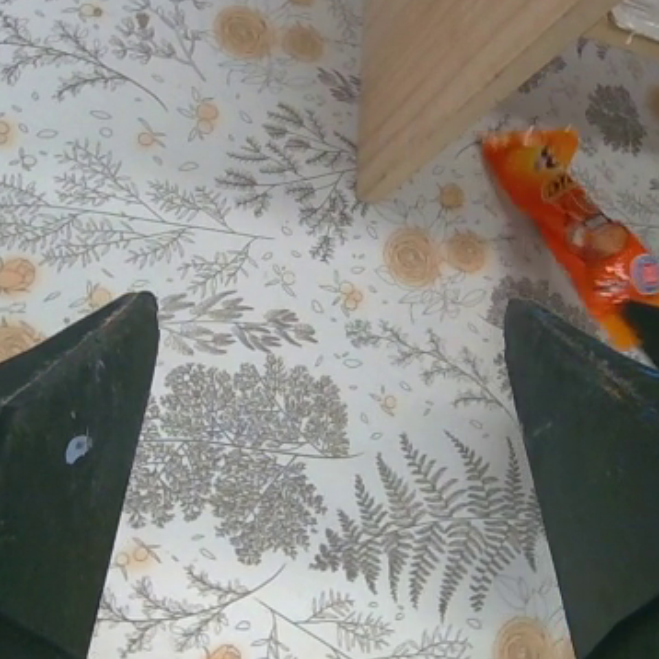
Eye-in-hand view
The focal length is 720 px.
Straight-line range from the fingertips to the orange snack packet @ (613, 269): 0.332 meters.
